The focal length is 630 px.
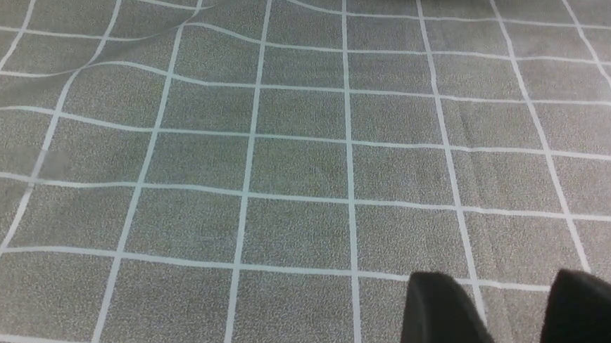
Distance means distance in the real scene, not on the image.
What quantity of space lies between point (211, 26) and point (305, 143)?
0.401 feet

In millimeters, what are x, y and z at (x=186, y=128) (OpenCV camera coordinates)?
(-67, -24, 351)

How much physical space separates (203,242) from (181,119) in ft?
0.286

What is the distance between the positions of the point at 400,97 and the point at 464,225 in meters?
0.098

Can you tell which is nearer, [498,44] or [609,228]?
[609,228]

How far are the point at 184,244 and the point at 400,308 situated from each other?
10.3 centimetres

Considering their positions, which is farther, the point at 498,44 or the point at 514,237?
the point at 498,44

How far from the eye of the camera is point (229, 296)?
0.281 metres

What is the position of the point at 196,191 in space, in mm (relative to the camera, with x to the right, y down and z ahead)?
(-55, 10, 321)

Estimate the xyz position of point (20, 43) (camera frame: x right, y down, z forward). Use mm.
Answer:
(-183, -83, 397)

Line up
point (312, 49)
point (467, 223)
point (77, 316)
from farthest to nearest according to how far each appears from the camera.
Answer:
point (312, 49)
point (467, 223)
point (77, 316)

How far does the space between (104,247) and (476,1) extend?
31.7 centimetres

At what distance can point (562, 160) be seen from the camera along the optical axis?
14.13 inches

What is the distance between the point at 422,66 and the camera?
0.408 meters

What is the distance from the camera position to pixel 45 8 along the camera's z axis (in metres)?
0.425

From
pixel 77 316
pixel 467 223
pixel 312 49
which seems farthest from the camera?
pixel 312 49

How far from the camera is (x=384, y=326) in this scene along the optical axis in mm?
280

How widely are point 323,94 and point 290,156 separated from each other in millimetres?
56

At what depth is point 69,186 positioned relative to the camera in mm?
315

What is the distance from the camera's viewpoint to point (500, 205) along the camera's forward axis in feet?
1.093

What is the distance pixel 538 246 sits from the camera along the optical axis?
317mm

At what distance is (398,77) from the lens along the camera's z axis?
398 mm

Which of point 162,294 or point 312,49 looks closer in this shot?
point 162,294
